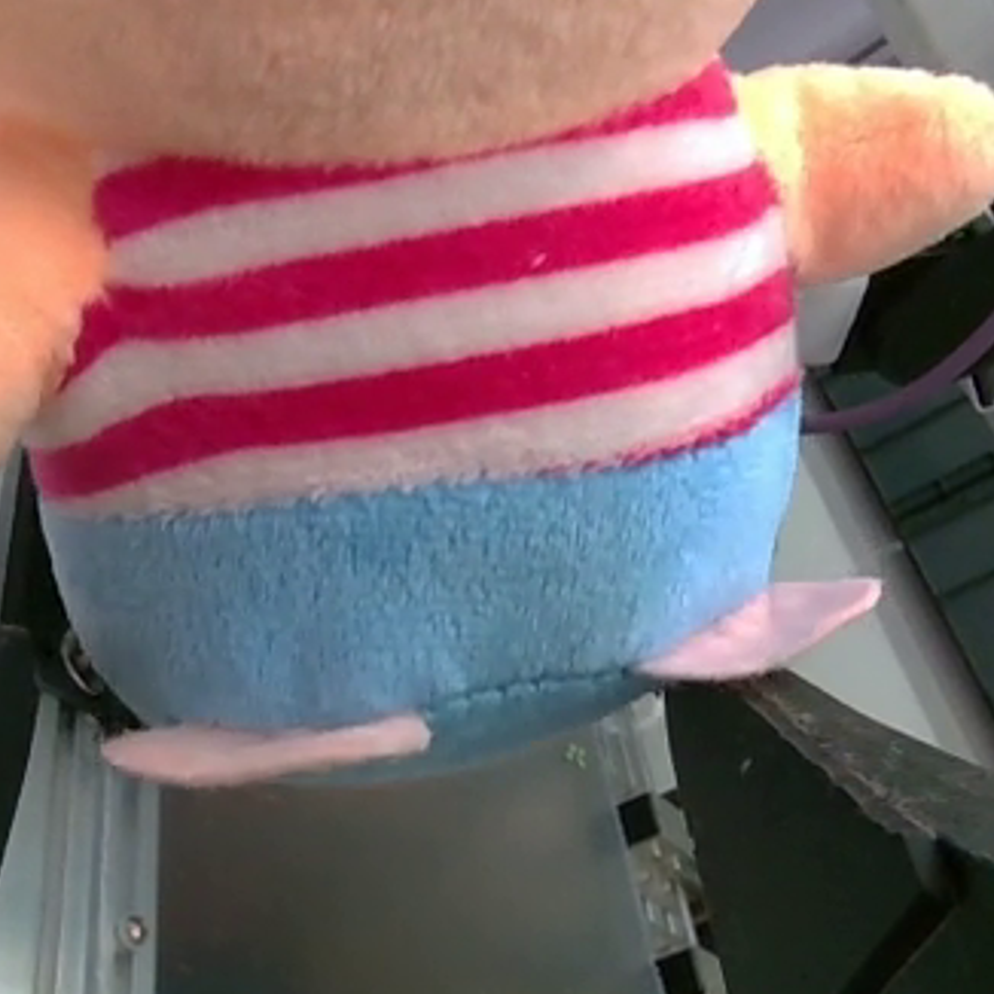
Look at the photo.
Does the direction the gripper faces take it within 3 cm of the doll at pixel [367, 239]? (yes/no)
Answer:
no
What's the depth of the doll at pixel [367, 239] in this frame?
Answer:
10.4 cm
